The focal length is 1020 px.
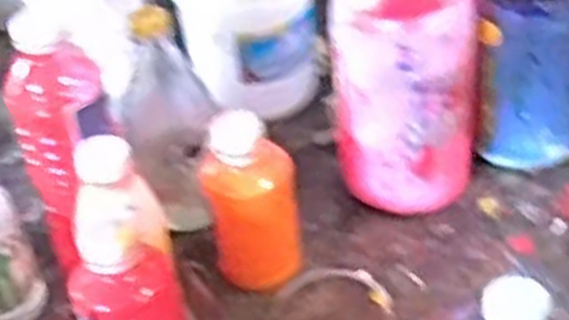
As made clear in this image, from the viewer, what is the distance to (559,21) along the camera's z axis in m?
0.715

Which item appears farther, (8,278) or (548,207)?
(548,207)

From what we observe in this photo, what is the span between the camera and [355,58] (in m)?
0.698

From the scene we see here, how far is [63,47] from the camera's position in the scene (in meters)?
0.648

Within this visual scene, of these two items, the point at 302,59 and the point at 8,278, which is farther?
the point at 302,59

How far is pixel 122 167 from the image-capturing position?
0.629 meters

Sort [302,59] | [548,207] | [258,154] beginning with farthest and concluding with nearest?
[302,59] → [548,207] → [258,154]

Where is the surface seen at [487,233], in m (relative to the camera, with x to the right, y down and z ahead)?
(0.150, 0.054, 0.749)

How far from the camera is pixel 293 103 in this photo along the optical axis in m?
0.890

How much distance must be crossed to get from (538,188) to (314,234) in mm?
175

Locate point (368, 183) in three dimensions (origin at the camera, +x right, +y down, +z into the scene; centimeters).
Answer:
(6.3, 1.8, 76.4)

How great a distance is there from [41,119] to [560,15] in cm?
36.1

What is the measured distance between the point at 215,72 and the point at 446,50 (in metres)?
0.250

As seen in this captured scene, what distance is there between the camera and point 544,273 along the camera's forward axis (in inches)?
27.85

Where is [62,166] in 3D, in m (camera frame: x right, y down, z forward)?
(-0.145, 0.004, 0.664)

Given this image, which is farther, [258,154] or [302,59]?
[302,59]

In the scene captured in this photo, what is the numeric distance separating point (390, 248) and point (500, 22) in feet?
0.590

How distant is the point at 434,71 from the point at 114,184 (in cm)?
22.5

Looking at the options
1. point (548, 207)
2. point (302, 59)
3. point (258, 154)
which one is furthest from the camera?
point (302, 59)

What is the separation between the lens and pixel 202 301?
2.284ft

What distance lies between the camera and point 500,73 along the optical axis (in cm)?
74.1

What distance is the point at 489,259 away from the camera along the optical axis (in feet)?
2.371

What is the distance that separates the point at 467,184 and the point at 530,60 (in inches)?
4.24
